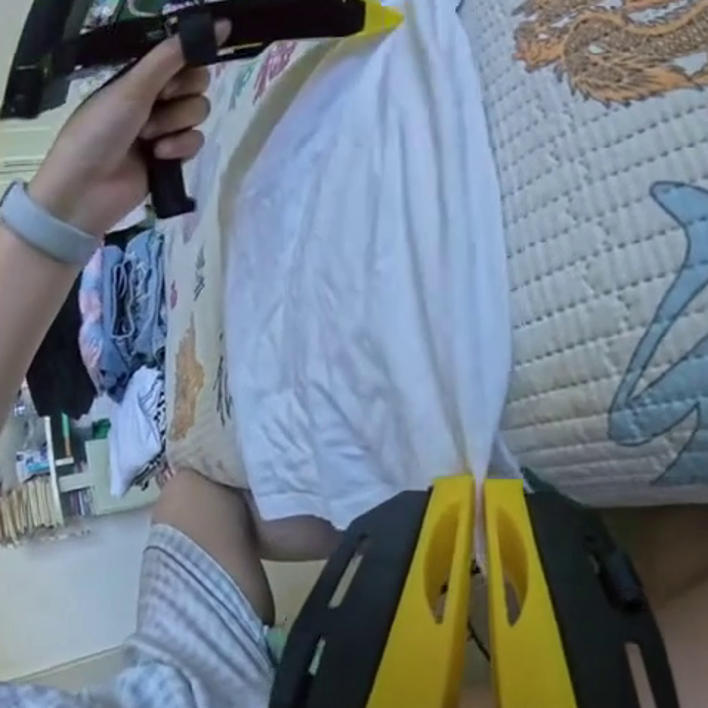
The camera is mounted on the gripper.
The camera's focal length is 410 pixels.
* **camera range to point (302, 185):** 24.8 centimeters
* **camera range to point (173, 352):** 64.8 centimeters
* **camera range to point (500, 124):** 14.8 centimeters
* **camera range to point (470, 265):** 14.2 centimeters
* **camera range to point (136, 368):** 73.6 centimeters
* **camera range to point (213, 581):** 41.7 centimeters
